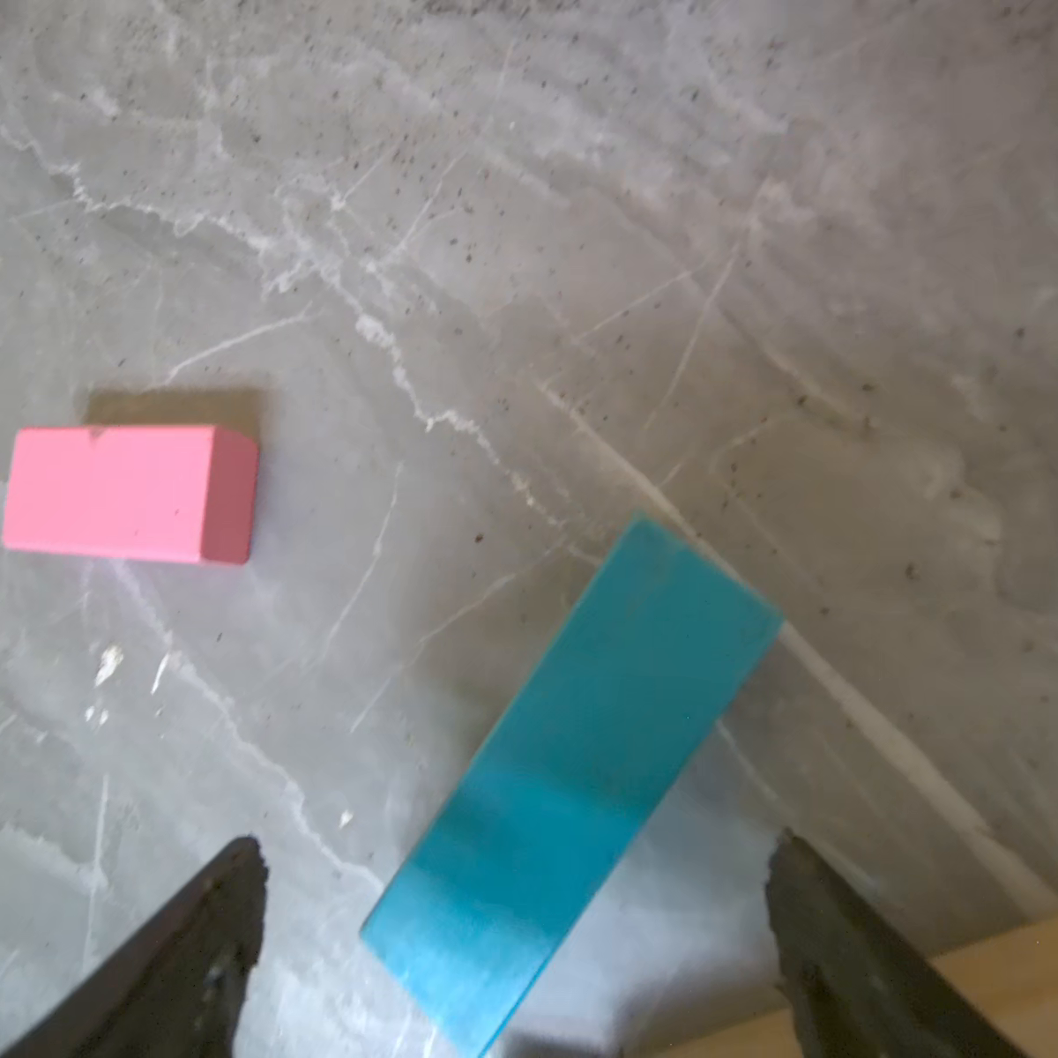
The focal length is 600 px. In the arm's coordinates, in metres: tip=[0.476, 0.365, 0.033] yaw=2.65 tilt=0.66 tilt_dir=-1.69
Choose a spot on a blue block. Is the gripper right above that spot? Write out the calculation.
Blue block: at (573, 779)
Going straight down, the gripper lands at: (515, 860)
Offset right in the picture ≈ 0.010 m
Offset up in the picture ≈ 0.013 m
Picture right, in the arm's axes = (cos(yaw), sin(yaw)) = (cos(2.65), sin(2.65)) = (-0.882, 0.472)
Picture up, in the arm's axes = (-sin(yaw), cos(yaw)) = (-0.472, -0.882)
Move = offset right × picture right + offset up × picture up = 0.010 × (-0.882, 0.472) + 0.013 × (-0.472, -0.882) = (-0.015, -0.007) m
Target = tip + move = (0.476, 0.365) + (-0.015, -0.007) = (0.461, 0.358) m
Distance to move = √((-0.015)² + (-0.007)²) = 0.017 m
Lined up (within 0.02 m)? 0.017 < 0.02, so yes
